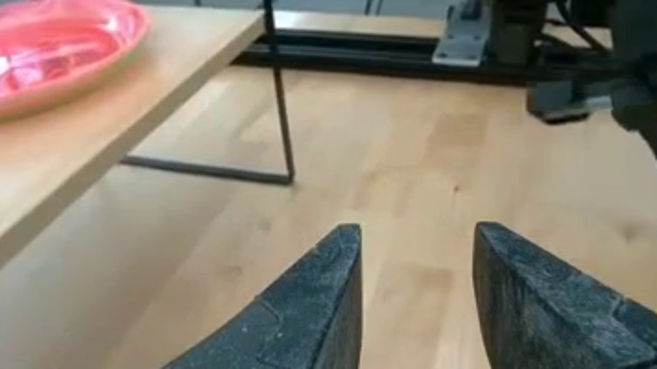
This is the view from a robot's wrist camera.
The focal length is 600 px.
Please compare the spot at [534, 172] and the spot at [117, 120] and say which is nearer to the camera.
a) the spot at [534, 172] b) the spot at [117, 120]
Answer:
b
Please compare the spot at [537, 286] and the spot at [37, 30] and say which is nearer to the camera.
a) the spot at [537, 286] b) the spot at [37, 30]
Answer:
a
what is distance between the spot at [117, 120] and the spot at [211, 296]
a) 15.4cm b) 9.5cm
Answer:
a
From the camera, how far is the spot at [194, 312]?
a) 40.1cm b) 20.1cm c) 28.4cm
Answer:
a
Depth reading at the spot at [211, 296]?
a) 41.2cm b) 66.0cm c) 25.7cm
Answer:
a
